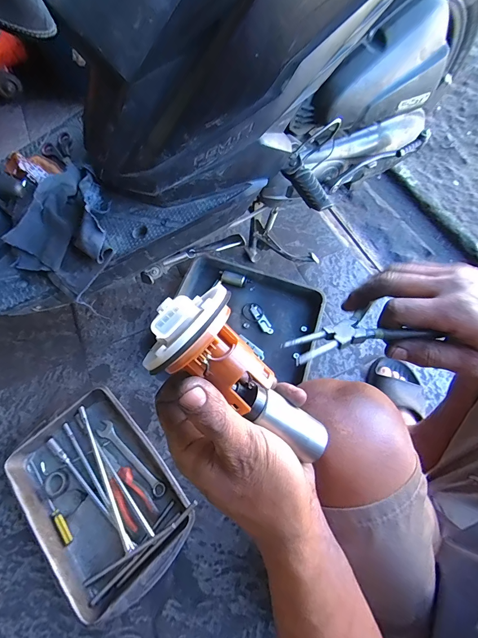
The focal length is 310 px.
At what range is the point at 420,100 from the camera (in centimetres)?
53.1

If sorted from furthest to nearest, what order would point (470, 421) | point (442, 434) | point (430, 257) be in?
point (430, 257), point (442, 434), point (470, 421)

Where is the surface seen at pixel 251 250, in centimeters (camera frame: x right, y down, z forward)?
(3.1, -19.4, 86.2)

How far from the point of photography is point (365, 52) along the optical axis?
453 millimetres

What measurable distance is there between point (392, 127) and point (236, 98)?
0.37 m

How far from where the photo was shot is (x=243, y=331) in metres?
0.78

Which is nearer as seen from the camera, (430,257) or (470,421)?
(470,421)

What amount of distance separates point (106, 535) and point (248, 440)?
603 mm

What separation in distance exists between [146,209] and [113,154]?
98 mm

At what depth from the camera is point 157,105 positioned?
1.309 ft

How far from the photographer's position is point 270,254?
2.852ft

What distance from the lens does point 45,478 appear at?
2.144 feet

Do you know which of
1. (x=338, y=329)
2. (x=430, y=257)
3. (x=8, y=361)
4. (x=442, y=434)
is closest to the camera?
(x=338, y=329)

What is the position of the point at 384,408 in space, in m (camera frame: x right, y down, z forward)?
(0.128, 0.077, 0.297)

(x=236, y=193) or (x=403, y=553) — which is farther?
(x=236, y=193)

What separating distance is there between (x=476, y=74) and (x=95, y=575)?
2.05 meters

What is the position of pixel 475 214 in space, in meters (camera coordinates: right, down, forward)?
(0.720, -0.330, 0.994)

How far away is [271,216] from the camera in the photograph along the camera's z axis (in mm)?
746

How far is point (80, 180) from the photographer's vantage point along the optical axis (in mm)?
516

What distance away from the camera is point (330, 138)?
21.93 inches

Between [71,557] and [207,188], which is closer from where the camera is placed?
[207,188]

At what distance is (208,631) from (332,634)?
504 mm

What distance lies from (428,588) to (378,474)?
0.387 ft
